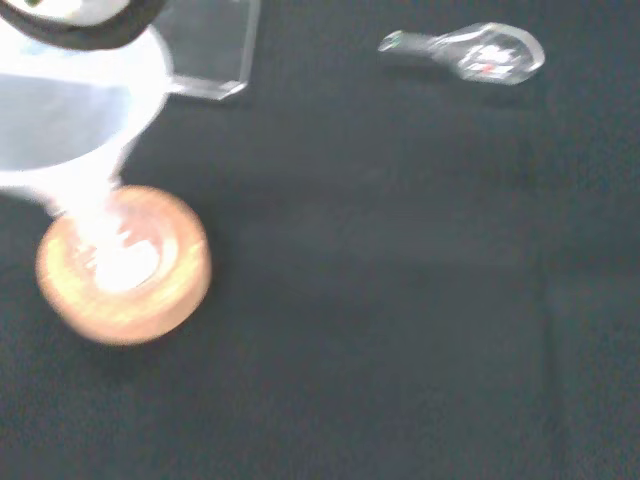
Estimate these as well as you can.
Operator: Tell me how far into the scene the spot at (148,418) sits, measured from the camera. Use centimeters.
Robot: 30 cm
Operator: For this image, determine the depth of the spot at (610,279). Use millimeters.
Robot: 364 mm
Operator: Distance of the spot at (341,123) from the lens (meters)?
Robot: 0.39 m
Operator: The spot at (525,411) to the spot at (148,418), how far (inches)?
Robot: 8 in
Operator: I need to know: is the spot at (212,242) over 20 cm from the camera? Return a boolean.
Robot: True
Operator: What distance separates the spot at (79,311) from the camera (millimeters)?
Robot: 294 mm
